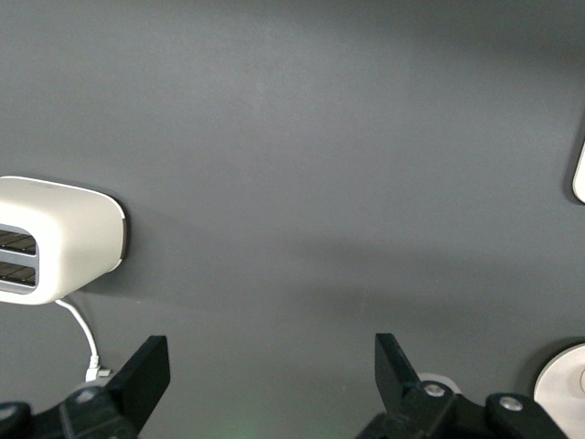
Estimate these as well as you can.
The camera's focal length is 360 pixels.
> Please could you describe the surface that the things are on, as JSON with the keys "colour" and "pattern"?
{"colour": "grey", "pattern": "plain"}
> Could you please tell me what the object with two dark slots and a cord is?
It appears to be a white toaster.
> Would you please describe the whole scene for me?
A white toaster with a white cord and plug is at the left, against a plain grey surface. Parts of other white objects show at the right edge, including a rounded one in the lower corner. Two black gripper fingers reach in from the bottom, and the middle of the view is mostly empty.
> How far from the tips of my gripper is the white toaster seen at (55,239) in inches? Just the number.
15.3
